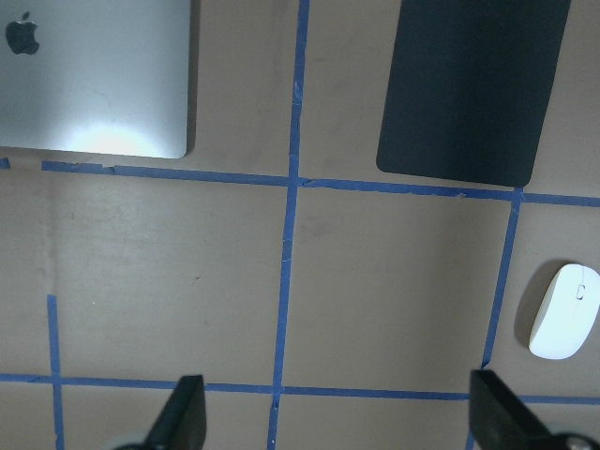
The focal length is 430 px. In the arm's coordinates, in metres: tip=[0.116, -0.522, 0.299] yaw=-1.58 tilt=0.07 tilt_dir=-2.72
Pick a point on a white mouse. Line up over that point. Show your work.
White mouse: at (565, 319)
Spot straight below the gripper: (305, 234)
Offset right in the image ≈ 0.288 m
Offset up in the image ≈ -0.101 m
Image right, in the arm's axes = (cos(yaw), sin(yaw)) = (cos(-1.58), sin(-1.58)) = (-0.009, -1.000)
Image up, in the arm's axes = (-sin(yaw), cos(yaw)) = (1.000, -0.009)
Move = offset right × image right + offset up × image up = 0.288 × (-0.009, -1.000) + (-0.101) × (1.000, -0.009) = (-0.104, -0.287) m
Goal = tip + move = (0.116, -0.522) + (-0.104, -0.287) = (0.012, -0.809) m
Distance to move = √((-0.104)² + (-0.287)²) = 0.305 m
Lined up already (within 0.02 m)? 0.305 ≥ 0.02, so no
